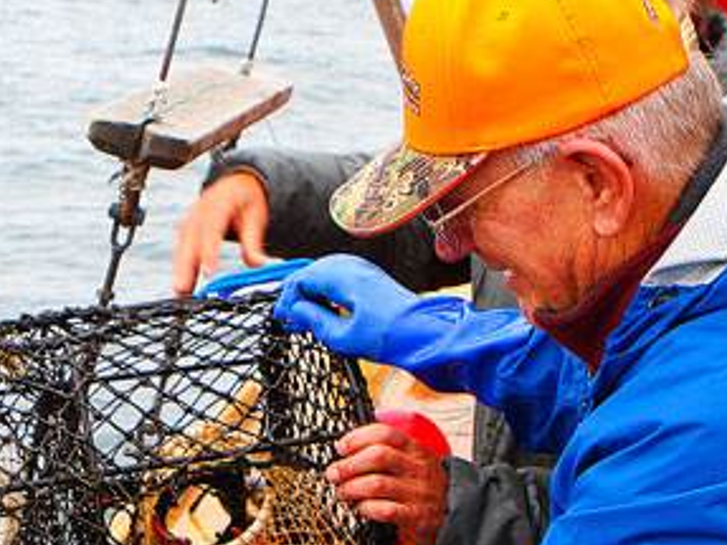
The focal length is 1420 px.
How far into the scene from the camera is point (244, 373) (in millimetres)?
2513

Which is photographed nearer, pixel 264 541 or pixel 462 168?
pixel 462 168

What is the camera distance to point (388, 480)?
6.81ft

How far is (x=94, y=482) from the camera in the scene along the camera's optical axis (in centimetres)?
199

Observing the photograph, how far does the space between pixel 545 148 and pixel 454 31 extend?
153 millimetres

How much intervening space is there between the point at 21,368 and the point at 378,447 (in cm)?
67

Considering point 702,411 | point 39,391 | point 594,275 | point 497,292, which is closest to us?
point 702,411

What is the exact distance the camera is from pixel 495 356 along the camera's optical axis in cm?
225

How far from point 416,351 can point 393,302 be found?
86 mm

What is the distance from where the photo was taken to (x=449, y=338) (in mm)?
2285

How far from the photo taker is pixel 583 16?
1468 mm

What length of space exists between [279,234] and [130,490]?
991 mm

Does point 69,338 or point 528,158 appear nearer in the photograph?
point 528,158

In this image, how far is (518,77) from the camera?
4.81ft

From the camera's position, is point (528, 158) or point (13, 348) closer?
point (528, 158)

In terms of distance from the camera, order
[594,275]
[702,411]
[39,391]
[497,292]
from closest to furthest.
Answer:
[702,411], [594,275], [39,391], [497,292]

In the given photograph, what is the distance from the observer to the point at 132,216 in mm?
2999

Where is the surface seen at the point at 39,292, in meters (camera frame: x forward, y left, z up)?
(12.44, 2.89, -0.17)

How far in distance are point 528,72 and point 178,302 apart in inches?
40.3

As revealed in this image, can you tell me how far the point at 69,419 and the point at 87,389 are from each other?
6cm

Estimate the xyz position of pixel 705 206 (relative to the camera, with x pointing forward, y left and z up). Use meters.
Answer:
(1.38, -0.31, 0.06)

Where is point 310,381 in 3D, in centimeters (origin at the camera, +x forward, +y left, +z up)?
(243, 9, -19)

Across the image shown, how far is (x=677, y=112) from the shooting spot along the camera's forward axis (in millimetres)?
1509
